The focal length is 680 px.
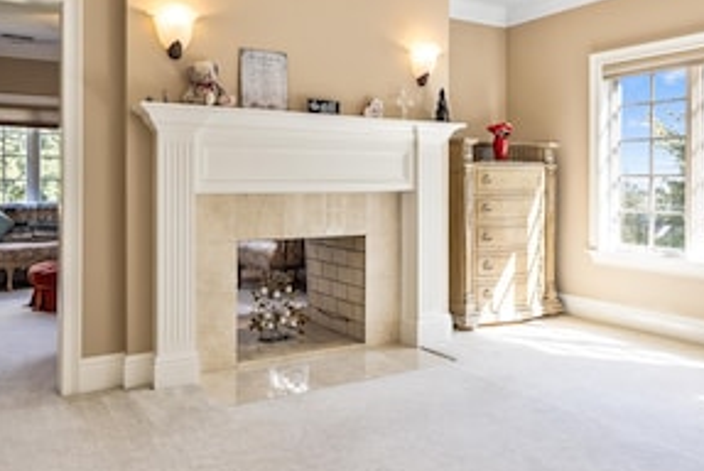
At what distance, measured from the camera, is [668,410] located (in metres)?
3.37

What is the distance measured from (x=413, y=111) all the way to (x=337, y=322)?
1.64 m

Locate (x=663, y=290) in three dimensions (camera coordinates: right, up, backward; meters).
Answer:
(2.26, -0.39, -4.89)

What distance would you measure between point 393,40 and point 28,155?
5.52 m

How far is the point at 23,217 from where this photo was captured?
25.5ft

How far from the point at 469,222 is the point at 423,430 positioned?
224 centimetres

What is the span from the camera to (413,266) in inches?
184

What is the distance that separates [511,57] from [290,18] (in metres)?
2.63

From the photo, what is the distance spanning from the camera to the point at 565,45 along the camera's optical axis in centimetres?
548

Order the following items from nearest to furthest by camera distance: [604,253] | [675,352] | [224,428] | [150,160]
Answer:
1. [224,428]
2. [150,160]
3. [675,352]
4. [604,253]

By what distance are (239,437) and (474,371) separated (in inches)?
62.2

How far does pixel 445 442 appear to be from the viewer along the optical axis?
9.87ft

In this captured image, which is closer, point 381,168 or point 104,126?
point 104,126

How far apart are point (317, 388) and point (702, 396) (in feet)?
6.68

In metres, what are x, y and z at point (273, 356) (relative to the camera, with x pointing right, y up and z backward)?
(-0.49, -0.75, -4.35)

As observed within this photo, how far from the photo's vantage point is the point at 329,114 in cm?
422

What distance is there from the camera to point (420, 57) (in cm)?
467

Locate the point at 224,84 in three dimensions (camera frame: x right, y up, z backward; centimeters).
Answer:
(-75, 90, -394)

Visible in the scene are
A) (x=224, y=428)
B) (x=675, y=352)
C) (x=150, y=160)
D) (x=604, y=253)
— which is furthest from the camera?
(x=604, y=253)

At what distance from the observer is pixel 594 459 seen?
281cm

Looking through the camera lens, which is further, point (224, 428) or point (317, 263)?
point (317, 263)

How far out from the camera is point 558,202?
5.67 m

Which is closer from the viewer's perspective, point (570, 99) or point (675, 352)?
point (675, 352)
